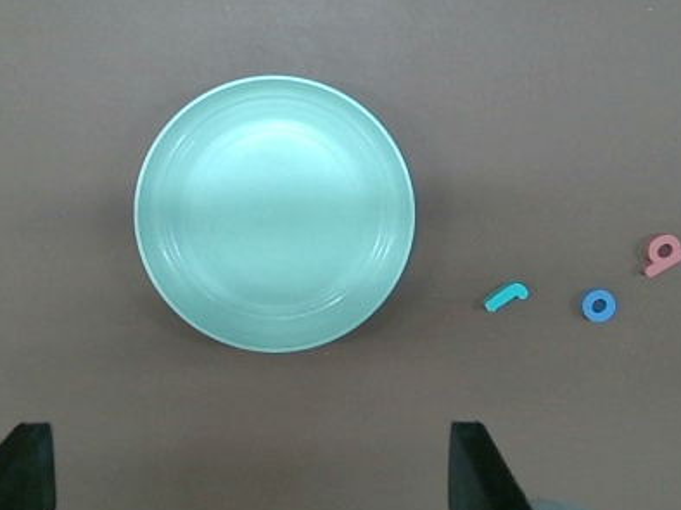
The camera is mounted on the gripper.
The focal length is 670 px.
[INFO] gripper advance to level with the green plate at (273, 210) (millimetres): 333
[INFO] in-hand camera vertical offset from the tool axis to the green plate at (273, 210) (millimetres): 14 up
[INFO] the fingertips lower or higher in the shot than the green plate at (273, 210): lower
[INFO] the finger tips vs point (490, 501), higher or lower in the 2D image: higher
